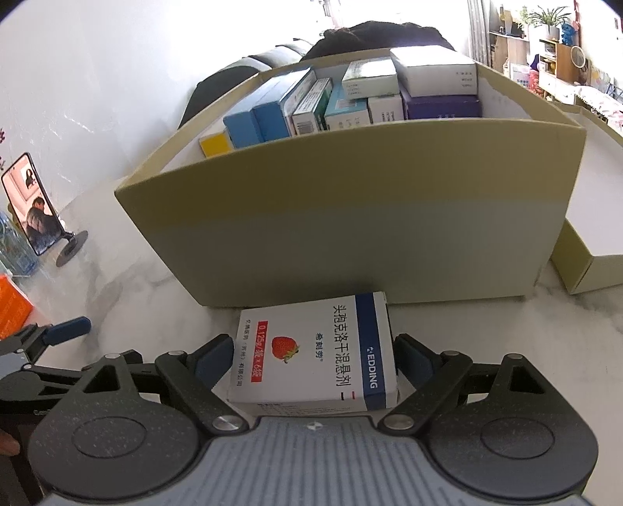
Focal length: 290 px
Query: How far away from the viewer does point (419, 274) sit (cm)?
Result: 15.2cm
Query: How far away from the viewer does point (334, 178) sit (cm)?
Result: 11.5cm
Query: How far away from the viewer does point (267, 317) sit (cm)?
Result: 13.9cm
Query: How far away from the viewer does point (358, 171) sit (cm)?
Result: 11.1cm
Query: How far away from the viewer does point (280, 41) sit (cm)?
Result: 196.1cm
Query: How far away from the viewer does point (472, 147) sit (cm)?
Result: 9.3cm
